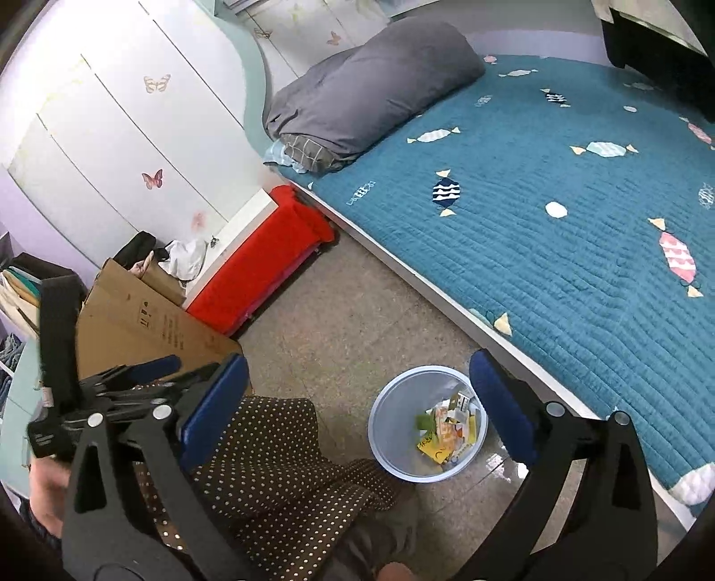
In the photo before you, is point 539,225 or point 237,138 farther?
point 237,138

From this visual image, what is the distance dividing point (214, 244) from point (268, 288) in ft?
1.269

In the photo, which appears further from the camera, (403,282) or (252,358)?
(252,358)

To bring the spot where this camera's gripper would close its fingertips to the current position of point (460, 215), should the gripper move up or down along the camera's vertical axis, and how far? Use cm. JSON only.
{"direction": "up", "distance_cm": 15.5}

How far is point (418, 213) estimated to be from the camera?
1.904 ft

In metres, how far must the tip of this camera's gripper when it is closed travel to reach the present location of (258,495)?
0.239

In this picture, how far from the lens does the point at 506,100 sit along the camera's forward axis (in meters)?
0.666

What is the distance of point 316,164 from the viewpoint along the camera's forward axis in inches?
33.93

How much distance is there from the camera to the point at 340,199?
793mm

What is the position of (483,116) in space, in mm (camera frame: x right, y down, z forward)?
(376, -483, 674)

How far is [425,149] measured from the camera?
721 mm

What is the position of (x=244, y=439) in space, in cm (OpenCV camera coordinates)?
(-15.4, 22.1, 29.9)

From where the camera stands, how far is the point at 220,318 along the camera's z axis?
4.115 ft

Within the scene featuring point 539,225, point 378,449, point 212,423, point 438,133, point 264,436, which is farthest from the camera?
point 438,133

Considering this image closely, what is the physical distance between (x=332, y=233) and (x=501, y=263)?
1044 mm

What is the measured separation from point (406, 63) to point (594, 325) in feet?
3.168

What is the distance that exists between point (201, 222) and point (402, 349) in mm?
1237

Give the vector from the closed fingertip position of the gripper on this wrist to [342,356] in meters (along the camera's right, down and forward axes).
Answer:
(-0.064, 0.267, 0.881)

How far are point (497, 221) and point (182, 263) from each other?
1.336 m

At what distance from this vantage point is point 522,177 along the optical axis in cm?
47.3

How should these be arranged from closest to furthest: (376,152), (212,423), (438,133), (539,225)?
(212,423) < (539,225) < (438,133) < (376,152)

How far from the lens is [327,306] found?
3.923 feet

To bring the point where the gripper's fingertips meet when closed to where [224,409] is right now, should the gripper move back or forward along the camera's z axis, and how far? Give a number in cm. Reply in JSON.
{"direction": "back", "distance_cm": 4.5}

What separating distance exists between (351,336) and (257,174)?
3.297ft

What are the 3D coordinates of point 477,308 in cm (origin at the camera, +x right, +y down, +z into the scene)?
(18.1, 5.0, 39.6)

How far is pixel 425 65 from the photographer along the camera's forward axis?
2.504 ft

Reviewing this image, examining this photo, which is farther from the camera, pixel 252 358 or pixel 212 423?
pixel 252 358
